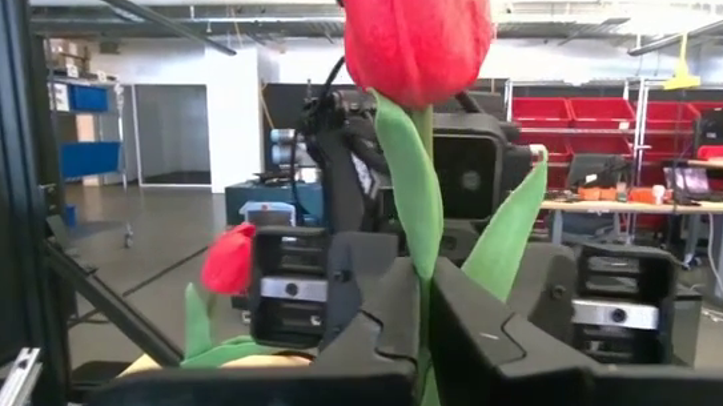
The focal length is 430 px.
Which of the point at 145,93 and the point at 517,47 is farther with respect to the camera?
the point at 145,93

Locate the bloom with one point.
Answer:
(414, 19)

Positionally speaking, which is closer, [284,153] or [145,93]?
[284,153]

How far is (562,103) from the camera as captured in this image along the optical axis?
3.608 metres

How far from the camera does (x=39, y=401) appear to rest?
521 millimetres

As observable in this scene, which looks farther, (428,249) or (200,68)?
(200,68)

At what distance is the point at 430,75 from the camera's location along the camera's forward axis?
87 millimetres

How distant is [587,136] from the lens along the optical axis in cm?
357.5

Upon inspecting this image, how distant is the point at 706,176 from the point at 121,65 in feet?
19.502

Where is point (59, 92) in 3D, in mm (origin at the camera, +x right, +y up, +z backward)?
(-2340, 859, -3445)

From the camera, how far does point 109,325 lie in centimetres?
267.1

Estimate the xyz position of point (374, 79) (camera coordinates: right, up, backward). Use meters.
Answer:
(0.003, 0.026, -0.090)

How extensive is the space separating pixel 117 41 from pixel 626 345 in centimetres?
597.2

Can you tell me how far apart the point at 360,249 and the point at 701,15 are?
571.2 cm

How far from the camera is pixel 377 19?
0.280 feet

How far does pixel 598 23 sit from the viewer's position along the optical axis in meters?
4.359

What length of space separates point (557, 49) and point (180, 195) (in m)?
4.694

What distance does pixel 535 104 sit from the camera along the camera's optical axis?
144.30 inches
